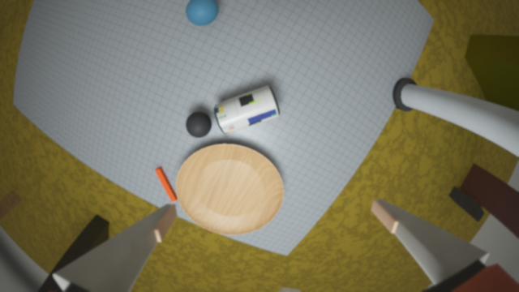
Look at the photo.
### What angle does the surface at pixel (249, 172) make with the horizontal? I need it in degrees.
1

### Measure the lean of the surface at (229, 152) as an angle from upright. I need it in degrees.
66

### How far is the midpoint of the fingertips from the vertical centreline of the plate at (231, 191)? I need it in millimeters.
228

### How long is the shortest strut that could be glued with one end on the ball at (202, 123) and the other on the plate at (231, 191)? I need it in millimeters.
24

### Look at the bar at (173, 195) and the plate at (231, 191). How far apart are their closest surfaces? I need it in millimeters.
19

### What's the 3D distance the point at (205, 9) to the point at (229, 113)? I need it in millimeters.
207

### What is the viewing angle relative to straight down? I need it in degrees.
20

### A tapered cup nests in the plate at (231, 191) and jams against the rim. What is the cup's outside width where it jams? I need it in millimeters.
264

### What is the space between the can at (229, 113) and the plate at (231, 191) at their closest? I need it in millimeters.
25

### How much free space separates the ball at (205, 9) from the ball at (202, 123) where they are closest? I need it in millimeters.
180

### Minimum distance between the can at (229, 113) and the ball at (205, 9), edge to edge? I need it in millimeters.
162

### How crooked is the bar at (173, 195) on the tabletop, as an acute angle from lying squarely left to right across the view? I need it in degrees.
73

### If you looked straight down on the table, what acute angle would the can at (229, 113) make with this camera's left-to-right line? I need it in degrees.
19

